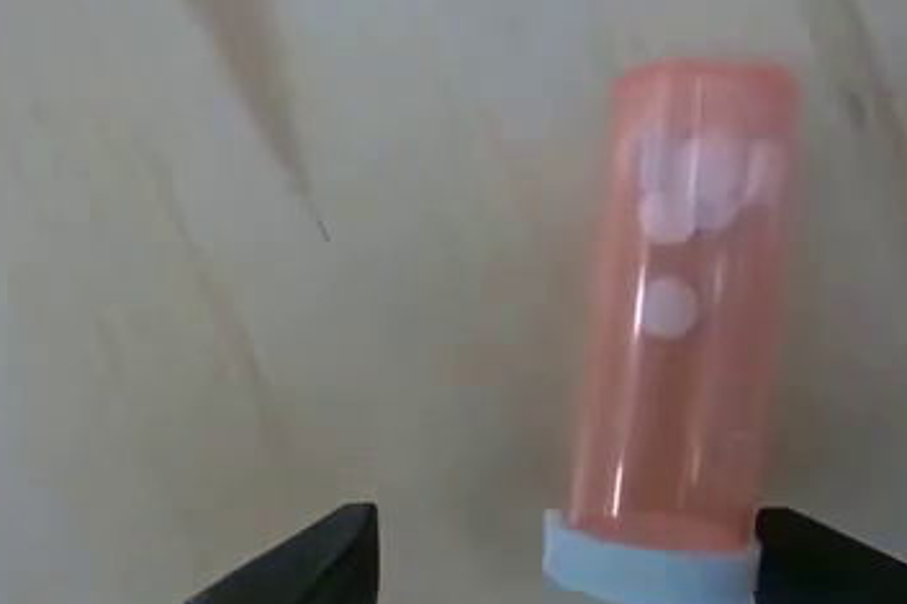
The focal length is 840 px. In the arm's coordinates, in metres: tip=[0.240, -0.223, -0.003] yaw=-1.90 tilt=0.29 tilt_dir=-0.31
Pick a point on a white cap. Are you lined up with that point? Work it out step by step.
White cap: pixel (648, 566)
Spot straight below the gripper: (584, 548)
Error right in the picture ≈ 0.007 m
Error up in the picture ≈ -0.002 m
Picture right, in the arm's axes = (cos(yaw), sin(yaw)) = (cos(-1.90), sin(-1.90)) = (-0.323, -0.946)
Picture up, in the arm's axes = (-sin(yaw), cos(yaw)) = (0.946, -0.323)
Move = error right × picture right + error up × picture up = 0.007 × (-0.323, -0.946) + (-0.002) × (0.946, -0.323) = (-0.004, -0.006) m
New position = tip + move = (0.240, -0.223) + (-0.004, -0.006) = (0.236, -0.229) m
Distance to move = √((-0.004)² + (-0.006)²) = 0.007 m
Lined up (within 0.02 m)? 0.007 < 0.02, so yes
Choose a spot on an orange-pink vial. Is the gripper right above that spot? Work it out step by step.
Orange-pink vial: pixel (677, 319)
Spot straight below the gripper: (584, 548)
Error right in the picture ≈ 0.012 m
Error up in the picture ≈ 0.030 m
Picture right, in the arm's axes = (cos(yaw), sin(yaw)) = (cos(-1.90), sin(-1.90)) = (-0.323, -0.946)
Picture up, in the arm's axes = (-sin(yaw), cos(yaw)) = (0.946, -0.323)
Move = error right × picture right + error up × picture up = 0.012 × (-0.323, -0.946) + 0.030 × (0.946, -0.323) = (0.025, -0.021) m
New position = tip + move = (0.240, -0.223) + (0.025, -0.021) = (0.265, -0.244) m
Distance to move = √(0.025² + (-0.021)²) = 0.033 m
Lined up (within 0.02 m)? 0.033 ≥ 0.02, so no
